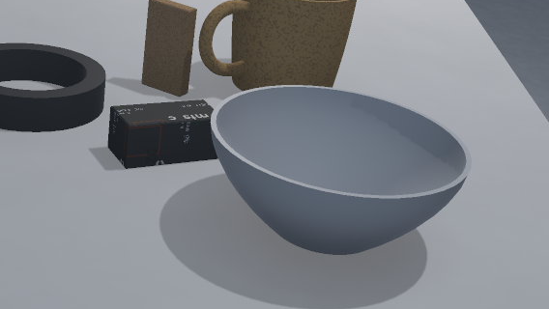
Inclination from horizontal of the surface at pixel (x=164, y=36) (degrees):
90
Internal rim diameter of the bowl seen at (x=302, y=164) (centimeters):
14.3
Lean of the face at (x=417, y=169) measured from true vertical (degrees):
36
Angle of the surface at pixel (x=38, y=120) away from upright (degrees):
0
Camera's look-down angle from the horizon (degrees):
25
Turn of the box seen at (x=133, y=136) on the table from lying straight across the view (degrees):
29
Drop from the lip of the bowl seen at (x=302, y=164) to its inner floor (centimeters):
5.7
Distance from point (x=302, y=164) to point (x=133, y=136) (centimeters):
10.5
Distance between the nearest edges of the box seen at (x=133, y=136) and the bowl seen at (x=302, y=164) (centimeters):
3.2
